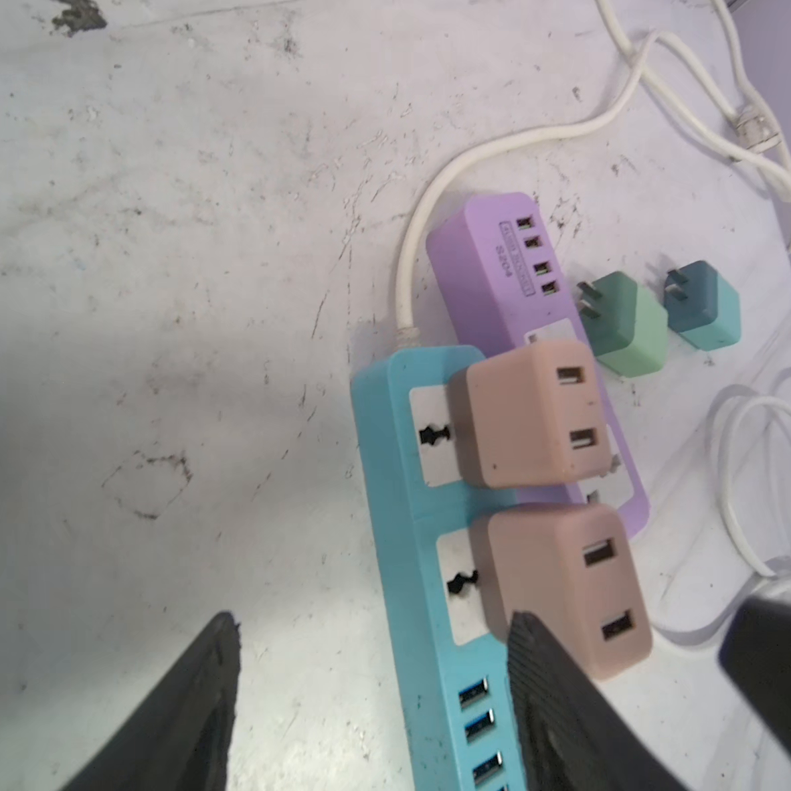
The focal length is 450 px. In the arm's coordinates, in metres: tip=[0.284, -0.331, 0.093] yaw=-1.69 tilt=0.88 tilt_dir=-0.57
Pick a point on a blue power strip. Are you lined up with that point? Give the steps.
Blue power strip: pixel (456, 700)
Where the gripper would land, going straight down: (276, 600)
Error right in the picture ≈ 0.054 m
Error up in the picture ≈ -0.029 m
Picture right, in the arm's axes = (cos(yaw), sin(yaw)) = (cos(-1.69), sin(-1.69)) = (-0.119, -0.993)
Picture up, in the arm's axes = (-sin(yaw), cos(yaw)) = (0.993, -0.119)
Move = error right × picture right + error up × picture up = 0.054 × (-0.119, -0.993) + (-0.029) × (0.993, -0.119) = (-0.035, -0.050) m
New position = tip + move = (0.284, -0.331) + (-0.035, -0.050) = (0.249, -0.381) m
Distance to move = √((-0.035)² + (-0.050)²) = 0.061 m
Lined up (within 0.02 m)? 0.061 ≥ 0.02, so no
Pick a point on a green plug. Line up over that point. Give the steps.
Green plug: pixel (622, 312)
Where the gripper would land, going straight down: (276, 600)
Error right in the picture ≈ 0.172 m
Error up in the picture ≈ 0.125 m
Picture right, in the arm's axes = (cos(yaw), sin(yaw)) = (cos(-1.69), sin(-1.69)) = (-0.119, -0.993)
Picture up, in the arm's axes = (-sin(yaw), cos(yaw)) = (0.993, -0.119)
Move = error right × picture right + error up × picture up = 0.172 × (-0.119, -0.993) + 0.125 × (0.993, -0.119) = (0.104, -0.186) m
New position = tip + move = (0.284, -0.331) + (0.104, -0.186) = (0.388, -0.517) m
Distance to move = √(0.104² + (-0.186)²) = 0.213 m
Lined up to begin with (within 0.02 m)? 0.213 ≥ 0.02, so no
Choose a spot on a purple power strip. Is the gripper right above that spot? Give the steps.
Purple power strip: pixel (506, 287)
Where the gripper would land, going straight down: (276, 600)
Error right in the picture ≈ 0.085 m
Error up in the picture ≈ 0.117 m
Picture right, in the arm's axes = (cos(yaw), sin(yaw)) = (cos(-1.69), sin(-1.69)) = (-0.119, -0.993)
Picture up, in the arm's axes = (-sin(yaw), cos(yaw)) = (0.993, -0.119)
Move = error right × picture right + error up × picture up = 0.085 × (-0.119, -0.993) + 0.117 × (0.993, -0.119) = (0.106, -0.098) m
New position = tip + move = (0.284, -0.331) + (0.106, -0.098) = (0.390, -0.429) m
Distance to move = √(0.106² + (-0.098)²) = 0.144 m
Lined up (within 0.02 m)? 0.144 ≥ 0.02, so no
